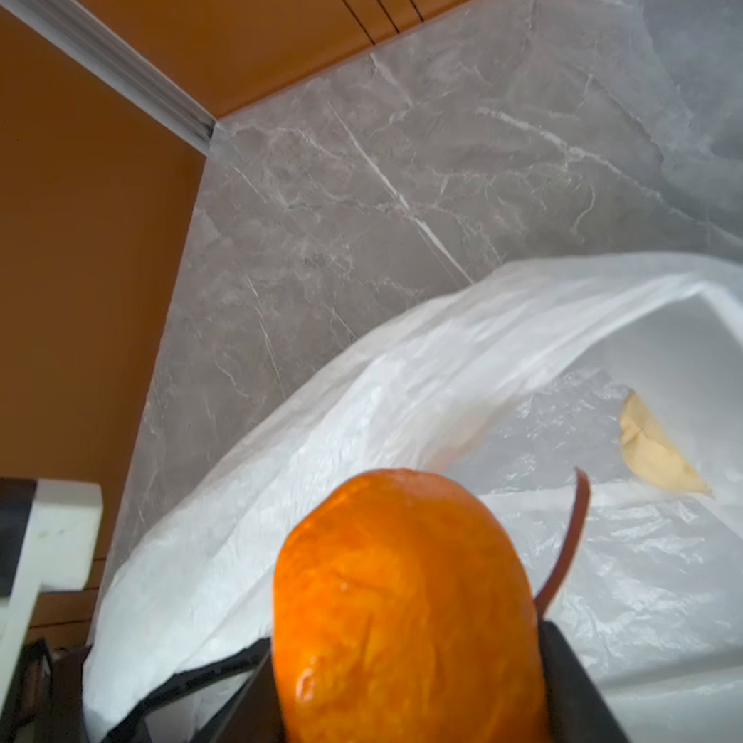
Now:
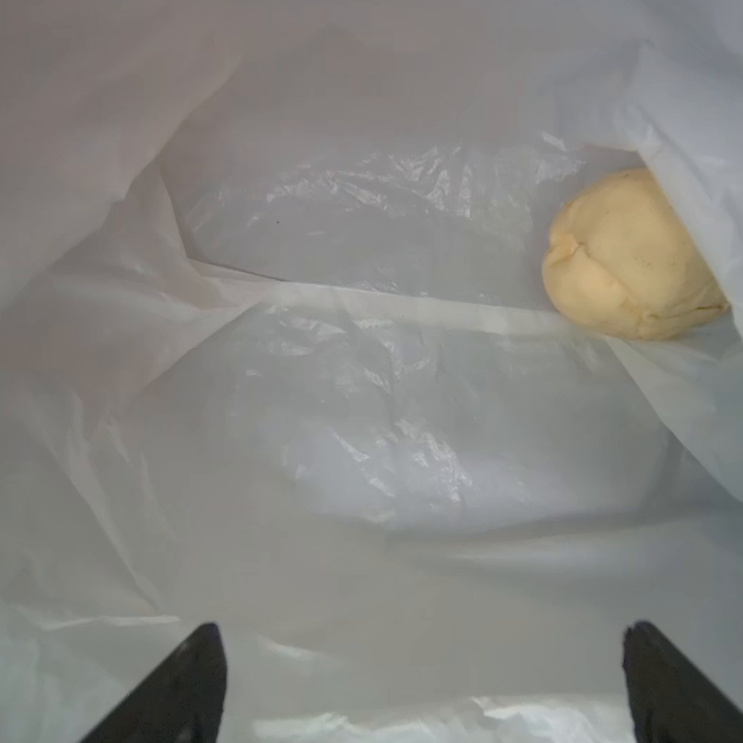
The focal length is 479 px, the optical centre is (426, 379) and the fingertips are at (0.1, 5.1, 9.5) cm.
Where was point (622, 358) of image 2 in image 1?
[712, 509]
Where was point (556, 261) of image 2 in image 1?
[628, 441]
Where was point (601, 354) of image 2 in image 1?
[693, 509]
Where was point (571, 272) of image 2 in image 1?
[639, 449]
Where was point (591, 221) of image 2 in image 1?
[642, 411]
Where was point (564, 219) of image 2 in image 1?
[626, 410]
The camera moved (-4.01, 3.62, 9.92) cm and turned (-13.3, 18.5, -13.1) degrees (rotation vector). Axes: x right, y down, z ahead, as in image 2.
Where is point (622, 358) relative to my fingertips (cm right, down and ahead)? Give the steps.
Match in image 1: (712, 509)
Lens distortion: small
Without the rotation = (712, 509) rotated by (13.3, -18.5, 13.1) degrees = (506, 422)
Disparity in x = 506 − 622 = -116 px
Pixels from centre = 506 − 426 = 80 px
Depth = (focal length × move right − pixels from centre × move ahead) / disparity = (479 × (-4.01) − 80 × 9.92) / (-116) = (-1920.79 − 793.6) / (-116) = -2714.39 / (-116) = 23.4 cm
Right of the camera = (x − centre x) × depth / focal length = (622 − 426) × 23.4 / 479 = 9.6 cm
Down from the camera = (y − centre y) × depth / focal length = (358 − 379) × 23.4 / 479 = -1.0 cm
Offset = (right, down, depth) − fingertips = (9.6, -1.0, 23.4) − (0.1, 5.1, 9.5) = (9.5, -6.1, 13.9) cm
Between the fingers? no
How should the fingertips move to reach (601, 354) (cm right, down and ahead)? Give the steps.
Match in image 1: (693, 509)
Lens distortion: small
Without the rotation = (693, 509) rotated by (13.3, -18.5, 13.1) degrees = (492, 420)
Disparity in x = 492 − 601 = -109 px
Pixels from centre = 492 − 426 = 66 px
Depth = (focal length × move right − pixels from centre × move ahead) / disparity = (479 × (-4.01) − 66 × 9.92) / (-109) = (-1920.79 − 654.72) / (-109) = -2575.51 / (-109) = 23.6 cm
Right of the camera = (x − centre x) × depth / focal length = (601 − 426) × 23.6 / 479 = 8.6 cm
Down from the camera = (y − centre y) × depth / focal length = (354 − 379) × 23.6 / 479 = -1.2 cm
Offset = (right, down, depth) − fingertips = (8.6, -1.2, 23.6) − (0.1, 5.1, 9.5) = (8.5, -6.3, 14.1) cm
Between the fingers? no
